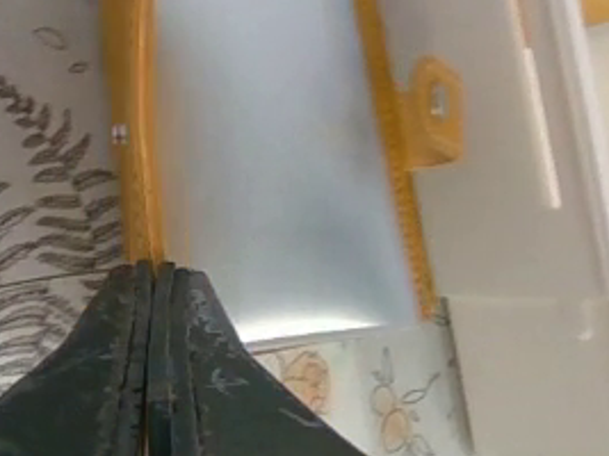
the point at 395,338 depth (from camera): 29 cm
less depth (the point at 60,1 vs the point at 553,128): the point at 60,1
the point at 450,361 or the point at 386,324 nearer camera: the point at 386,324
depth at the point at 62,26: 22 cm
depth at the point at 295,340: 23 cm
